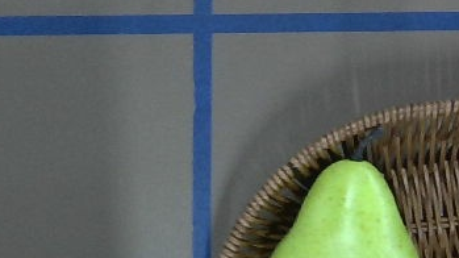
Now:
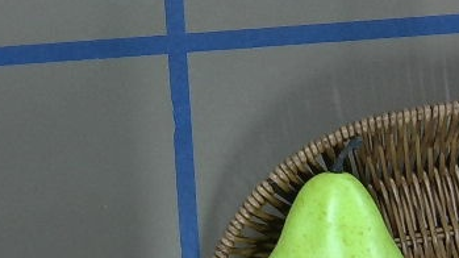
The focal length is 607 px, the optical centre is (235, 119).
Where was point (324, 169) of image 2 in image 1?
[342, 156]
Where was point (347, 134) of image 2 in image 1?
[370, 124]
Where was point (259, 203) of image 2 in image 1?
[279, 186]
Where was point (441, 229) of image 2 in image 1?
[446, 219]
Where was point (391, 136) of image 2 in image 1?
[409, 127]
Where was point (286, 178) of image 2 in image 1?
[306, 163]
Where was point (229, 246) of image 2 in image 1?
[246, 227]
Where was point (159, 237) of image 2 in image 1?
[174, 212]
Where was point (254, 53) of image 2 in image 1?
[278, 38]
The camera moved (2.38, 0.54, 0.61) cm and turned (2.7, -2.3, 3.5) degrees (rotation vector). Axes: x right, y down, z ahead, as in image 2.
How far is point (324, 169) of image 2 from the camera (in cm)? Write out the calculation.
In image 1: (342, 156)
Lens distortion: small
Without the rotation = (342, 156) rotated by (-2.7, 2.3, -3.5) degrees = (371, 178)
Parallax in x = 371 - 324 = 47 px
Pixels from centre = 371 - 235 = 136 px
Depth = (focal length · move right - pixels from centre · move ahead) / parallax = (607 · 2.38 - 136 · 0.61) / 47 = (1444.66 - 82.96) / 47 = 1361.7 / 47 = 29.0 cm
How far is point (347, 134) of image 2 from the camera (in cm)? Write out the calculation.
In image 1: (370, 124)
Lens distortion: small
Without the rotation = (370, 124) rotated by (-2.7, 2.3, -3.5) degrees = (397, 144)
Parallax in x = 397 - 347 = 50 px
Pixels from centre = 397 - 235 = 162 px
Depth = (focal length · move right - pixels from centre · move ahead) / parallax = (607 · 2.38 - 162 · 0.61) / 50 = (1444.66 - 98.82) / 50 = 1345.84 / 50 = 26.9 cm
